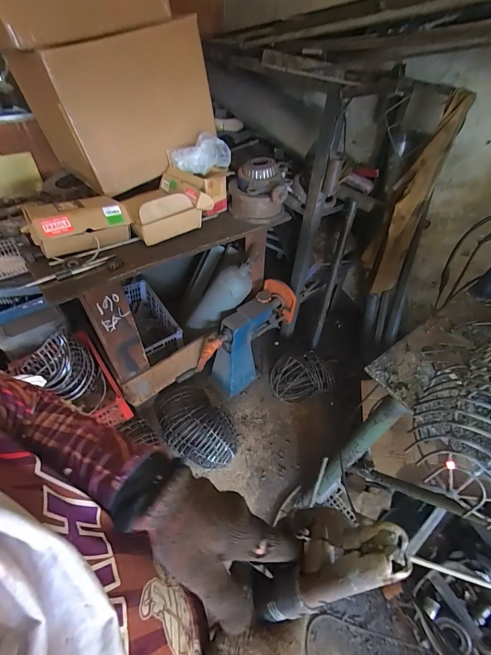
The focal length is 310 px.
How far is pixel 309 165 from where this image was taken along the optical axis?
1546mm

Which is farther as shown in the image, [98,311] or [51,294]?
[98,311]

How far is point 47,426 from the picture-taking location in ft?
1.078

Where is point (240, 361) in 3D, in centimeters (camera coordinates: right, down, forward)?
(-2.4, 15.9, 145.4)

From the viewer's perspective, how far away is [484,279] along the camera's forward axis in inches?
29.60

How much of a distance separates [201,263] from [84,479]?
138.8 centimetres

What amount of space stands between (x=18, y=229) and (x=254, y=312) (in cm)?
95.0

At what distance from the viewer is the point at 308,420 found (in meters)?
1.473

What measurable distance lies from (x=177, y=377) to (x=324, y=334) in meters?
1.038

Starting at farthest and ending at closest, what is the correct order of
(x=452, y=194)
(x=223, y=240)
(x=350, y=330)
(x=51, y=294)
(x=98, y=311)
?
1. (x=350, y=330)
2. (x=452, y=194)
3. (x=223, y=240)
4. (x=98, y=311)
5. (x=51, y=294)

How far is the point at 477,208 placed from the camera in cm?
119.0

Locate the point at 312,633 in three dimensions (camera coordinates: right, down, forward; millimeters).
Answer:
(213, 971, 988)

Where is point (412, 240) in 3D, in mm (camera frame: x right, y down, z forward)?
(675, -353, 1255)

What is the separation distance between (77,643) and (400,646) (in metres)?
1.263

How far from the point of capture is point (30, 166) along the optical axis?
1.536 m

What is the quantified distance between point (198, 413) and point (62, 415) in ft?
3.316

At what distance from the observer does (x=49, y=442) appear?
1.054 feet

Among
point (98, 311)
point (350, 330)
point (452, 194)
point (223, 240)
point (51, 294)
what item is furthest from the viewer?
point (350, 330)

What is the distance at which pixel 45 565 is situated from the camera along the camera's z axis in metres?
0.184

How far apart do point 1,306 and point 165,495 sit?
1.436 metres

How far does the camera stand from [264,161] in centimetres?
119.2

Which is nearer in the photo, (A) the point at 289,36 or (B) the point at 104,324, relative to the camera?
(B) the point at 104,324
